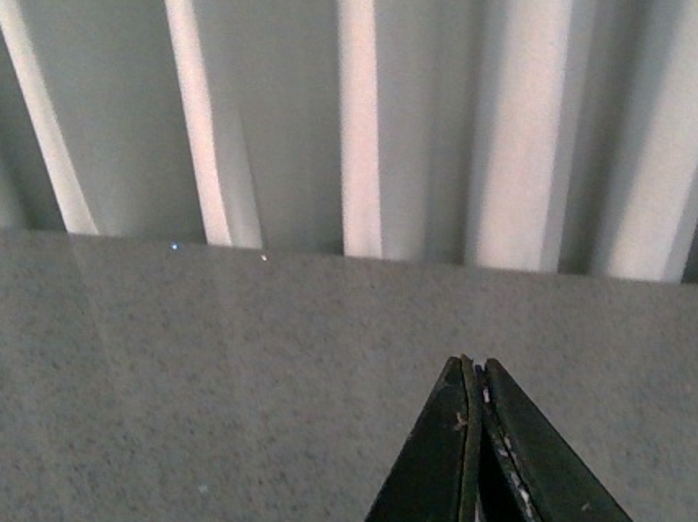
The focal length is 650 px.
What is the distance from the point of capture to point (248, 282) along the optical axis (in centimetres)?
55.0

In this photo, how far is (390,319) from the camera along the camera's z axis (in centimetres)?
50.4

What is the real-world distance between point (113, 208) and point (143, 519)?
316 millimetres

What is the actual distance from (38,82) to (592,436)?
0.48m

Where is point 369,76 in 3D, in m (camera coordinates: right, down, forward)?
(0.015, -0.134, 0.467)

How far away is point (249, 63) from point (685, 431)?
1.322 feet

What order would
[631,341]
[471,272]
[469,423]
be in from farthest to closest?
[471,272], [631,341], [469,423]

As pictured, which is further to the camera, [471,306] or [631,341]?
[471,306]

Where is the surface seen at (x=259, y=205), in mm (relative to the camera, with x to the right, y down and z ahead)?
(-77, -49, 580)

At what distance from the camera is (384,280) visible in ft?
1.79

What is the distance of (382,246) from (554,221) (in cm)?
14.6

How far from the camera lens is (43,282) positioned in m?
0.56

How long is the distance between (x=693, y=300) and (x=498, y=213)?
0.17 metres

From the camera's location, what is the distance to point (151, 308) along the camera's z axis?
0.53m

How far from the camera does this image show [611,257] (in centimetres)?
54.5

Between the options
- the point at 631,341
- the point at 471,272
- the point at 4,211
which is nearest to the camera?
the point at 631,341

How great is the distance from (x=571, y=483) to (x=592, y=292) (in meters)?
0.48

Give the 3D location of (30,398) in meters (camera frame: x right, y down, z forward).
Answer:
(-0.211, 0.091, 0.454)

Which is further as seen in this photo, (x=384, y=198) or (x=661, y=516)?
(x=384, y=198)

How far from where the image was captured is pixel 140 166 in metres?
0.59

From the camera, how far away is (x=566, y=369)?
0.45 metres

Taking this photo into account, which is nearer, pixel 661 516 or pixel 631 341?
pixel 661 516

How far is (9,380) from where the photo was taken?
0.47 meters
